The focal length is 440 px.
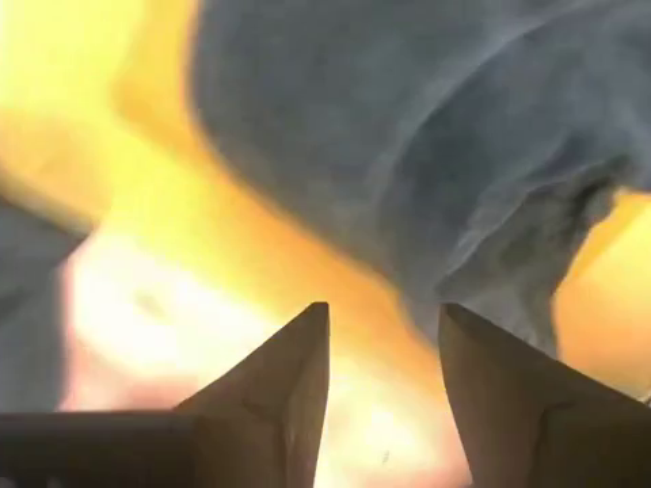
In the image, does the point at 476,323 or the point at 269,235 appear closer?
the point at 476,323

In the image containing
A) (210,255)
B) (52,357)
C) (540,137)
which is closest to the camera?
(540,137)

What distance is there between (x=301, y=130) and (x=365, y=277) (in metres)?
0.109

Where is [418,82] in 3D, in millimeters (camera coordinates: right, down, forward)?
(27, -46, 125)

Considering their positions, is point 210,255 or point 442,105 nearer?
point 442,105

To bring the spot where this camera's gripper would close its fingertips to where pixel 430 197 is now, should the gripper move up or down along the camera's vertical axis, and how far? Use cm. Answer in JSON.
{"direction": "up", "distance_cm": 3.3}

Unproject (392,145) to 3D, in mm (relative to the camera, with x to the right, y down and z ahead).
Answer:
(21, -30, 133)

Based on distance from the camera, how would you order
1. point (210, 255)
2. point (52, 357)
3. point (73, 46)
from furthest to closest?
point (52, 357) > point (210, 255) > point (73, 46)

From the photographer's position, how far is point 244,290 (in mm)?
241

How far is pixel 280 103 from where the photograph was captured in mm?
143

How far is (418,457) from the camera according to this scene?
0.976 feet

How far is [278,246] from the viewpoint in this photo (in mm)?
227

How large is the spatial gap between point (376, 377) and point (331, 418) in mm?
45

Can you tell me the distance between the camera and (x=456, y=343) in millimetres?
91

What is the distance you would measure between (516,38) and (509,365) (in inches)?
3.55

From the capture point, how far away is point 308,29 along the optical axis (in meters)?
0.130

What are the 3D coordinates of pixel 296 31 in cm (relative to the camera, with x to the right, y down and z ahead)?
(-0.9, -6.3, 13.1)

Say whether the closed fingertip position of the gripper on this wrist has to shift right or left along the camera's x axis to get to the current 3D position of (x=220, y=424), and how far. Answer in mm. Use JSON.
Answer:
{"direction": "left", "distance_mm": 25}

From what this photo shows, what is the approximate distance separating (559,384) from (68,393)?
30.0cm

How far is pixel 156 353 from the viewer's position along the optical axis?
263 mm

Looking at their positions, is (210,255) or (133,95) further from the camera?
(210,255)

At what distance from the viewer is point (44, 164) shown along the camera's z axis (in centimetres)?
21.3

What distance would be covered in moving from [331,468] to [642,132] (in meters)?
0.280

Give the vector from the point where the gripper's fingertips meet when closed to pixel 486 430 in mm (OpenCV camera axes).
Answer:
(13, 15, -30)

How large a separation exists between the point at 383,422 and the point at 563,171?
215mm

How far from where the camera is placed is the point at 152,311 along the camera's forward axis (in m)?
0.249

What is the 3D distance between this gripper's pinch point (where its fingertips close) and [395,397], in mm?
184
